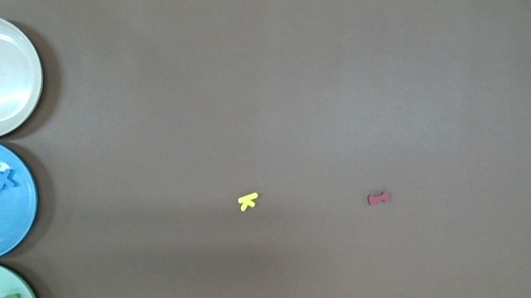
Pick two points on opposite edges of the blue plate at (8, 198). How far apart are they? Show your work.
True span: about 16.5 cm
Opposite edges: (7, 149), (7, 251)
Span in the image = 251 - 149 = 102 px
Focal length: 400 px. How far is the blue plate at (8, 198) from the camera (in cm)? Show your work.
Depth = focal length * true span / span in the image = 400 * 16.5 / 102 = 64.7 cm
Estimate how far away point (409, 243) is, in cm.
64.6
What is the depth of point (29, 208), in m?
0.640
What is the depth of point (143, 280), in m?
0.655
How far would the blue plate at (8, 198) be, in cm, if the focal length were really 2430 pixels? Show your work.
Depth = focal length * true span / span in the image = 2430 * 16.5 / 102 = 393.1 cm
